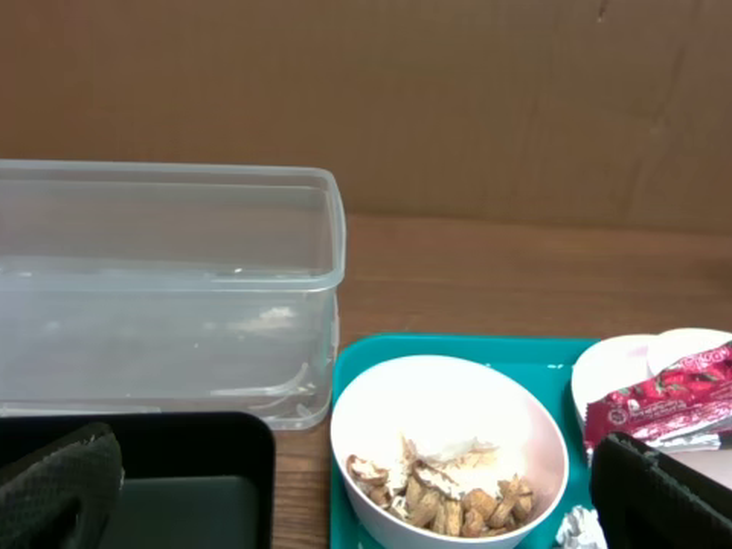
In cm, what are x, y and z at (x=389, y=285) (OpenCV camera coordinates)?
(2.3, 1.1, 47.4)

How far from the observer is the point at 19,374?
0.978 feet

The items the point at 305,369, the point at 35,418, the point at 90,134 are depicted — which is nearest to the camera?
the point at 35,418

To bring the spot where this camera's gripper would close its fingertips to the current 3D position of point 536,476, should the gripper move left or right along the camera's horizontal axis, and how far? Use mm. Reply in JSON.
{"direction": "right", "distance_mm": 92}

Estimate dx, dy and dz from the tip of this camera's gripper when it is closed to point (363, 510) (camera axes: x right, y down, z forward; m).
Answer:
(0.001, 0.071, 0.125)

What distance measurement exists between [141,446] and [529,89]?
513 mm

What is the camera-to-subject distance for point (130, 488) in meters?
0.262

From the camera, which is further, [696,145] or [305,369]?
[696,145]

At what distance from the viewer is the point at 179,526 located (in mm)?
246

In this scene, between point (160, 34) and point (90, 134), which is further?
point (90, 134)

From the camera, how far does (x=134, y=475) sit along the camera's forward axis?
26.7 cm

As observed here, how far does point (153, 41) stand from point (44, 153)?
201 millimetres

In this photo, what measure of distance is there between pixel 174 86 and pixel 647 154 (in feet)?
1.818

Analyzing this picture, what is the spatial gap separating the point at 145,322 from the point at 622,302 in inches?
16.66

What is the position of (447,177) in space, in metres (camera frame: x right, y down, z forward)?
(0.099, -0.118, 0.604)

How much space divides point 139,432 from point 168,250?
8.81 inches

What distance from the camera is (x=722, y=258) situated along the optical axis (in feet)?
1.907

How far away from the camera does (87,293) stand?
0.254m

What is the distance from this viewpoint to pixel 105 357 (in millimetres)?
293

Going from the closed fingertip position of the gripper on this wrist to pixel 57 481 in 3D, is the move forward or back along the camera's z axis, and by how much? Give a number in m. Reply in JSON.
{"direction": "back", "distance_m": 0.020}

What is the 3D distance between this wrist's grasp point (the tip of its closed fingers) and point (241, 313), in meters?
0.192

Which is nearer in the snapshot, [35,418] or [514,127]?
[35,418]

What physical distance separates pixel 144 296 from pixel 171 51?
15.00 inches

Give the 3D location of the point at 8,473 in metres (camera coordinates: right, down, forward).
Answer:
(-0.051, 0.029, 0.070)

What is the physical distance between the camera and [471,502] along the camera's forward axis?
0.241 m

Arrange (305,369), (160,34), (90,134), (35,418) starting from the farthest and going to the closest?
1. (90,134)
2. (160,34)
3. (305,369)
4. (35,418)

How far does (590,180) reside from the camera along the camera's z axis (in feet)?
1.988
